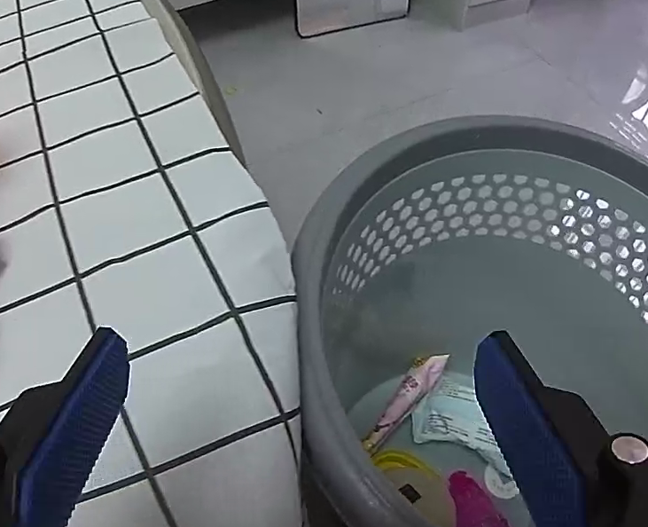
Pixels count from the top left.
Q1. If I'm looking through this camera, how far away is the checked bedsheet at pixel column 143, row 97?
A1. 9.5 inches

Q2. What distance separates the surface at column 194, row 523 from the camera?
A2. 5.6 inches

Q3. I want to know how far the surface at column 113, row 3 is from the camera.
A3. 11.5 inches

